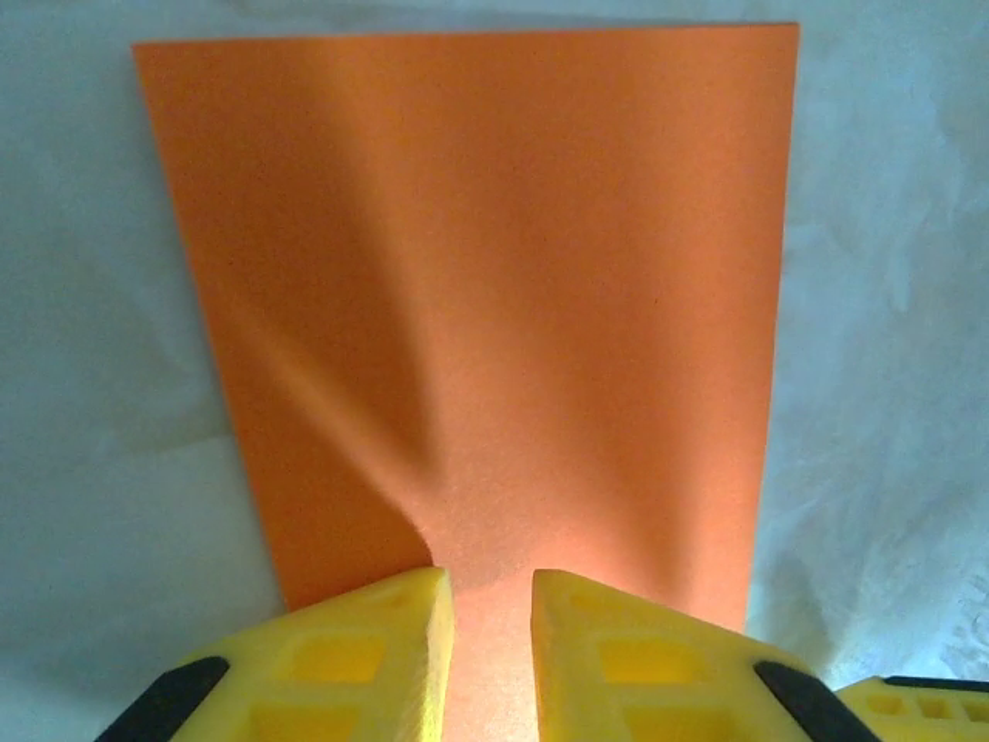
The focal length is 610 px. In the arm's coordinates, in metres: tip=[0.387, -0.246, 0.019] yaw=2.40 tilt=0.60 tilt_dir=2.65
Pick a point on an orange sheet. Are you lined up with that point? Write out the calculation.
Orange sheet: pixel (486, 254)
Spot straight below the gripper: (477, 586)
Error right in the image ≈ 0.000 m
Error up in the image ≈ 0.052 m
Image right, in the arm's axes = (cos(yaw), sin(yaw)) = (cos(2.40), sin(2.40)) = (-0.737, 0.675)
Image up, in the arm's axes = (-sin(yaw), cos(yaw)) = (-0.675, -0.737)
Move = error right * image right + error up * image up = 0.000 * (-0.737, 0.675) + 0.052 * (-0.675, -0.737) = (-0.035, -0.038) m
New position = tip + move = (0.387, -0.246) + (-0.035, -0.038) = (0.352, -0.284) m
Distance to move = sqrt((-0.035)^2 + (-0.038)^2) = 0.052 m
Lined up (within 0.02 m)? 0.052 >= 0.02, so no
